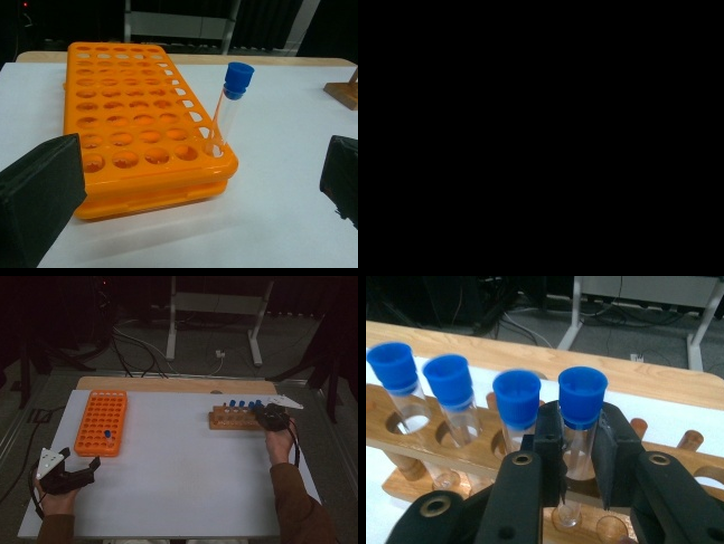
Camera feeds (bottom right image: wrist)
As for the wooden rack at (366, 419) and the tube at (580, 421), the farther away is the wooden rack.
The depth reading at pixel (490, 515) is 5.2 cm.
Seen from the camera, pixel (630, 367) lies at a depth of 33.0 cm.
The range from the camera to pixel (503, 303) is 176.9 cm.
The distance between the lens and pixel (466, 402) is 10.0 cm.
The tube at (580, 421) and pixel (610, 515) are 11.4 cm apart.
